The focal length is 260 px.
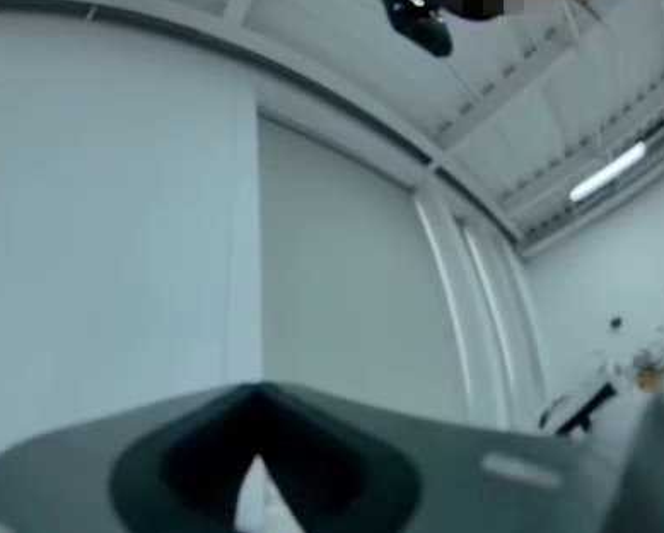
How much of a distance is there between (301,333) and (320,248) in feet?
1.309

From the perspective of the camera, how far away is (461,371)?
1.590 m

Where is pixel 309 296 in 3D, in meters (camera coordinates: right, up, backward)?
(-0.081, -0.113, -0.970)

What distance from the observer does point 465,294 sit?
177.0 cm

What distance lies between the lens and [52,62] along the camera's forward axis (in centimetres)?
40.0

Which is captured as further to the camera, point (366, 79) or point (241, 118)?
point (366, 79)

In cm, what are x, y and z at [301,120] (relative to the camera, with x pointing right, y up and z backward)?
(-14.8, 88.6, -143.1)

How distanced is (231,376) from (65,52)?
1337 millimetres

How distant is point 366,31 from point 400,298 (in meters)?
1.560

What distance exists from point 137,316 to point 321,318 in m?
0.659

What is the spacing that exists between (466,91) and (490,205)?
153.3cm

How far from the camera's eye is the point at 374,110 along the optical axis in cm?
159.3

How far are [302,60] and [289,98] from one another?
0.742 feet

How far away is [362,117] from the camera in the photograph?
1.747 m

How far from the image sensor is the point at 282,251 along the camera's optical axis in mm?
967

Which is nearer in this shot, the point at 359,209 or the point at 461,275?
the point at 359,209

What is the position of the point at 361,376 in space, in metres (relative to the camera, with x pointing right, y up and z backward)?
(0.125, -0.424, -0.987)

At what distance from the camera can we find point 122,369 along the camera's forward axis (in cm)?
35.7

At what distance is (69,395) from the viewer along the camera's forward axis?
0.271 m

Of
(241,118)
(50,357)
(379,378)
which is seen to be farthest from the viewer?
(379,378)

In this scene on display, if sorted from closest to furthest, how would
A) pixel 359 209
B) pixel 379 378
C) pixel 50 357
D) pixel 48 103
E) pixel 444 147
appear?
1. pixel 50 357
2. pixel 48 103
3. pixel 379 378
4. pixel 359 209
5. pixel 444 147

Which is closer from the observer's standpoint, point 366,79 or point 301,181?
point 301,181

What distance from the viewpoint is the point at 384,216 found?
166.7 cm
